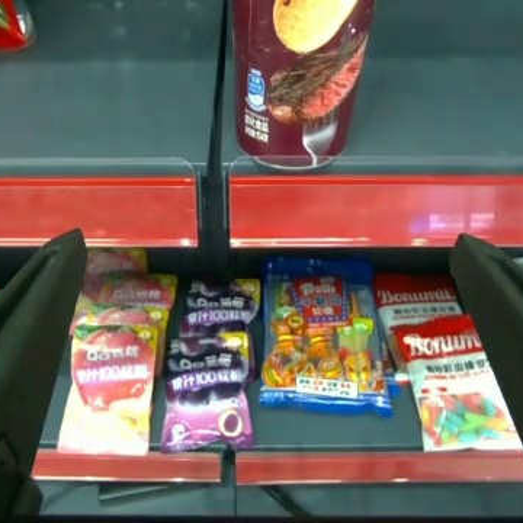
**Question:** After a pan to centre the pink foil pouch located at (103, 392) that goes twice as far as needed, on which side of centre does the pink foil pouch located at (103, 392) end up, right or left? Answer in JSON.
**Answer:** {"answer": "right"}

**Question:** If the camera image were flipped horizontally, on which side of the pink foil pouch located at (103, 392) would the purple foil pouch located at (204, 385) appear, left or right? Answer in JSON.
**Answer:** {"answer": "left"}

